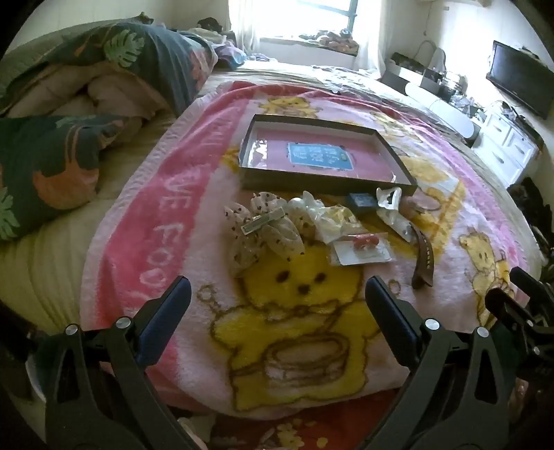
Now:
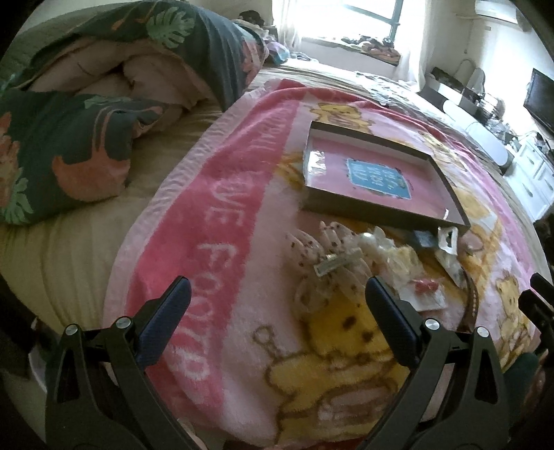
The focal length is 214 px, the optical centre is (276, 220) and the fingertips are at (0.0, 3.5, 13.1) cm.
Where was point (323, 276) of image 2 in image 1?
[249, 234]
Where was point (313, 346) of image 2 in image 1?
[249, 299]
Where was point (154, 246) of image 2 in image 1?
[119, 233]
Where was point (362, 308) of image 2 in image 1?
[293, 262]
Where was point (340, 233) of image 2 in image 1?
[268, 199]
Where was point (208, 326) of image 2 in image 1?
[161, 290]
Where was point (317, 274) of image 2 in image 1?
[244, 233]
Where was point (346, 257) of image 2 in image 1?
[269, 215]
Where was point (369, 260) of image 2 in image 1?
[301, 221]
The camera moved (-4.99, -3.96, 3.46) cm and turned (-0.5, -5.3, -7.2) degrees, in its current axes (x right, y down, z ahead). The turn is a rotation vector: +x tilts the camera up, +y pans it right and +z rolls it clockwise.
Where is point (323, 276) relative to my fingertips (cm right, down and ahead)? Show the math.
Same point in image 1: (249, 234)
Lens distortion: small
Without the rotation = (249, 234) rotated by (0.5, 5.3, 7.2) degrees = (267, 230)
Shift in x = 267 − 323 = -56 px
Pixels from centre = 267 − 276 = -9 px
Depth = (focal length × move right − pixels from centre × move ahead) ÷ shift = (214 × (-4.99) − (-9) × 3.46) ÷ (-56) = (-1067.86 − (-31.14)) ÷ (-56) = -1036.72 ÷ (-56) = 18.5 cm
Right of the camera ≈ 4.2 cm
Down from the camera ≈ 5.0 cm
Offset = (right, down, depth) − fingertips = (4.2, 5.0, 18.5) − (0.0, 3.5, 13.1) = (4.2, 1.5, 5.4) cm
Between the fingers? no
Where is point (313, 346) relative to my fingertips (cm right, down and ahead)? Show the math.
Same point in image 1: (249, 299)
Lens distortion: too large to triangulate
Estimated depth ≈ 16.6 cm
Right of the camera ≈ 3.3 cm
Down from the camera ≈ 11.3 cm
Offset = (right, down, depth) − fingertips = (3.3, 11.3, 16.6) − (0.0, 3.5, 13.1) = (3.3, 7.8, 3.5) cm
Between the fingers? no
